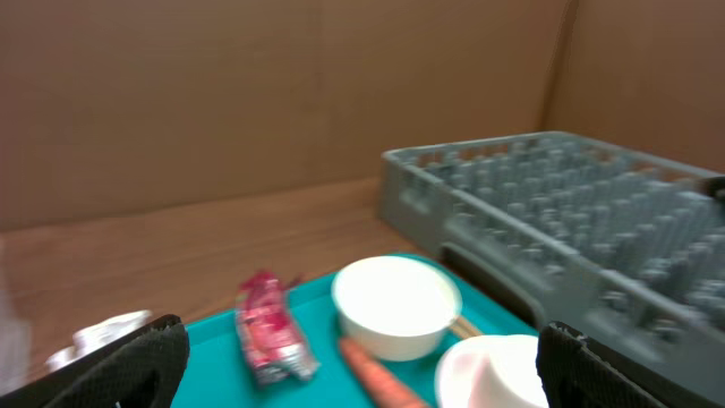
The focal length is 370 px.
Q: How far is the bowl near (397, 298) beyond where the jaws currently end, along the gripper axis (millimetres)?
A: Roughly 220 millimetres.
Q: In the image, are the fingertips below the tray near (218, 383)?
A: Nope.
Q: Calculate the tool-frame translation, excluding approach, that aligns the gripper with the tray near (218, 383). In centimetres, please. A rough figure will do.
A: 12 centimetres to the left, then 20 centimetres down.
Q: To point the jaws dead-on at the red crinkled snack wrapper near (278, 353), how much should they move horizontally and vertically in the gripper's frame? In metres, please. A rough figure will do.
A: 0.08 metres to the left, then 0.19 metres down.
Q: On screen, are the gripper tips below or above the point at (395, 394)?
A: Above.
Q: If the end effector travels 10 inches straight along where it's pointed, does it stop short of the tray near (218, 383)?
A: Nope.
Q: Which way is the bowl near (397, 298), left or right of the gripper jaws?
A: Right.
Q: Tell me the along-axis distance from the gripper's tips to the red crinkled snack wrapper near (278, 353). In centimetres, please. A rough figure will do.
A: Roughly 16 centimetres.
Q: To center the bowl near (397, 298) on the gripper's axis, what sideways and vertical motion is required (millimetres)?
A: 34 millimetres to the right, then 175 millimetres down.
